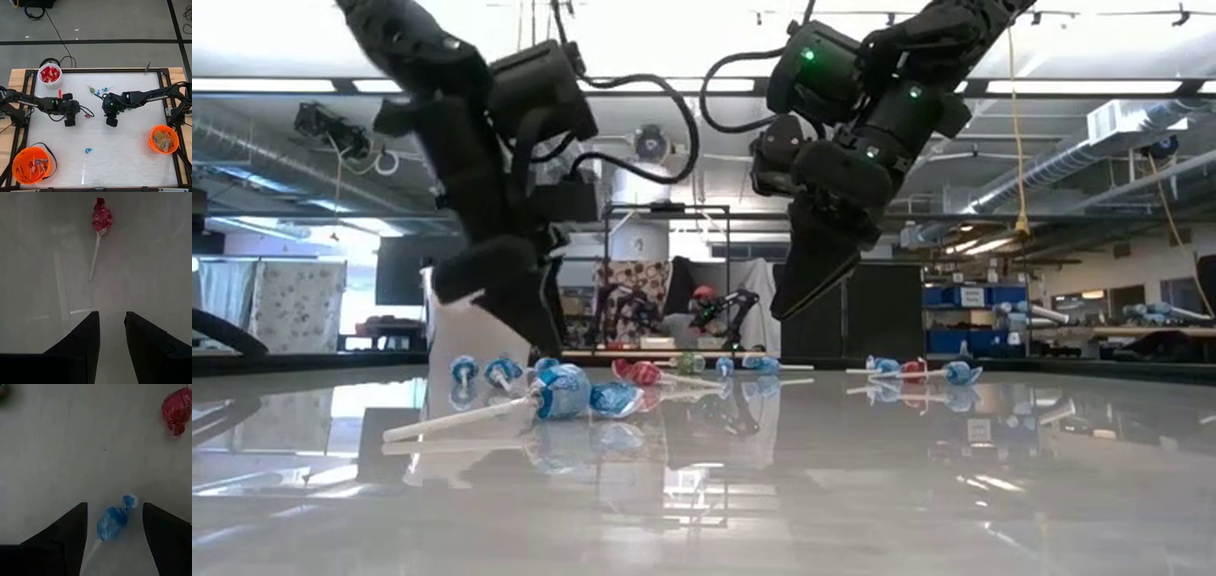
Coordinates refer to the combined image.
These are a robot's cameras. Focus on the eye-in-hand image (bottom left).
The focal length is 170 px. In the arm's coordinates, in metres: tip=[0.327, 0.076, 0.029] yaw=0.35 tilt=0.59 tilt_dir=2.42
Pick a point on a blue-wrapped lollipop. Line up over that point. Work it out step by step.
Blue-wrapped lollipop: at (112, 521)
Going straight down, the gripper lands at: (126, 510)
Offset right in the picture ≈ -0.009 m
Offset up in the picture ≈ -0.008 m
Picture right, in the arm's axes = (cos(yaw), sin(yaw)) = (cos(0.35), sin(0.35)) = (0.939, 0.343)
Picture up, in the arm's axes = (-sin(yaw), cos(yaw)) = (-0.343, 0.939)
Move = offset right * picture right + offset up * picture up = -0.009 * (0.939, 0.343) + (-0.008) * (-0.343, 0.939) = (-0.006, -0.011) m
Target = tip + move = (0.327, 0.076) + (-0.006, -0.011) = (0.321, 0.065) m
Length of the move = sqrt((-0.006)^2 + (-0.011)^2) = 0.013 m
Lined up before the move (within 0.02 m)? 0.013 < 0.02, so yes
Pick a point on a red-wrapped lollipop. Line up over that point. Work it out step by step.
Red-wrapped lollipop: at (177, 410)
Going straight down, the gripper lands at: (126, 510)
Offset right in the picture ≈ 0.041 m
Offset up in the picture ≈ 0.070 m
Picture right, in the arm's axes = (cos(yaw), sin(yaw)) = (cos(0.35), sin(0.35)) = (0.939, 0.343)
Picture up, in the arm's axes = (-sin(yaw), cos(yaw)) = (-0.343, 0.939)
Move = offset right * picture right + offset up * picture up = 0.041 * (0.939, 0.343) + 0.070 * (-0.343, 0.939) = (0.014, 0.080) m
Target = tip + move = (0.327, 0.076) + (0.014, 0.080) = (0.341, 0.156) m
Length of the move = sqrt(0.014^2 + 0.080^2) = 0.081 m
Lined up before the move (within 0.02 m)? 0.081 >= 0.02, so no
